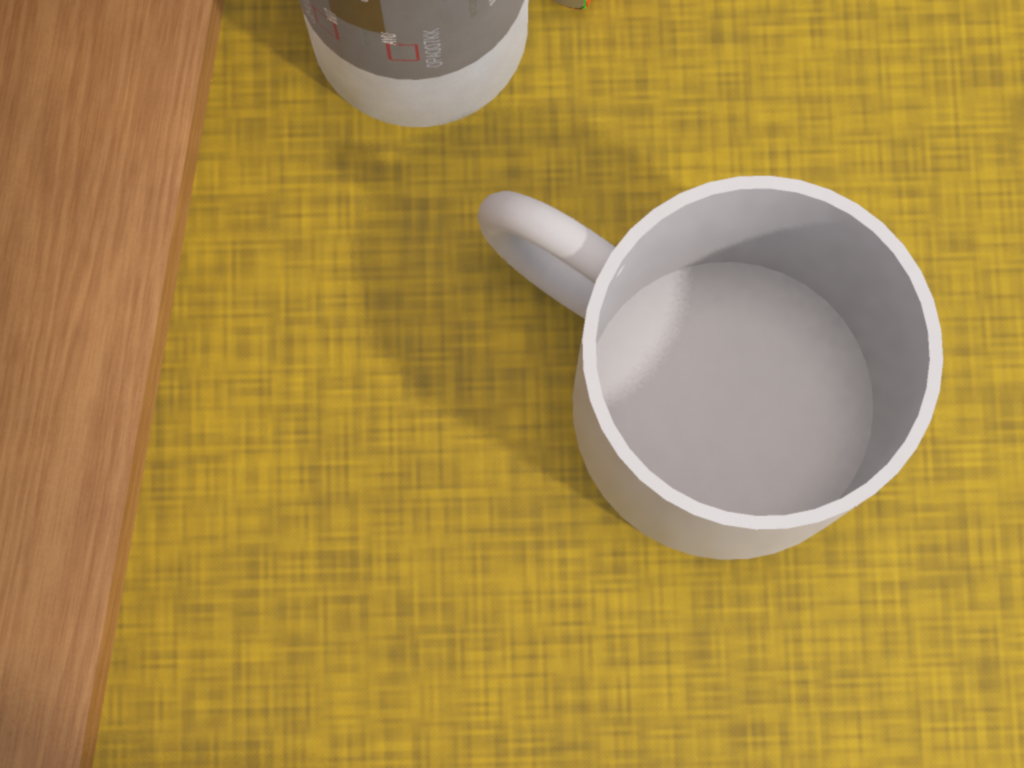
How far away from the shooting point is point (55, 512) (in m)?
0.51

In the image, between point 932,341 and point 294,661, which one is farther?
point 294,661

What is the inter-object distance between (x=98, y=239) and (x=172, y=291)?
25 mm

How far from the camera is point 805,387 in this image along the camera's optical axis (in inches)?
20.86

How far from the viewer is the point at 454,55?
496 millimetres

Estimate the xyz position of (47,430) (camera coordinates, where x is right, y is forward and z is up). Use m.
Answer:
(-0.119, 0.516, -0.012)

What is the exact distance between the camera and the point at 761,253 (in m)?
0.52

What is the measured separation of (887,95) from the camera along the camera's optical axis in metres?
0.55

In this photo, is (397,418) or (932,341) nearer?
(932,341)

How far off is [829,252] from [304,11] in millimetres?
145

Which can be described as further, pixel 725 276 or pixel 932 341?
pixel 725 276

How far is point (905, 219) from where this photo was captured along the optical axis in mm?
542

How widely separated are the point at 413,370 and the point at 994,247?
16.0 cm

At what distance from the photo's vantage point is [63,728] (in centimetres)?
50.2

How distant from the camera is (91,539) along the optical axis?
51.1 cm

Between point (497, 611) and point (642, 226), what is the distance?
0.12 metres

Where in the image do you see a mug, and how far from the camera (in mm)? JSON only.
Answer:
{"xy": [737, 357], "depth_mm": 531}

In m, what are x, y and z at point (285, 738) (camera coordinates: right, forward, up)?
(-0.059, 0.518, -0.092)
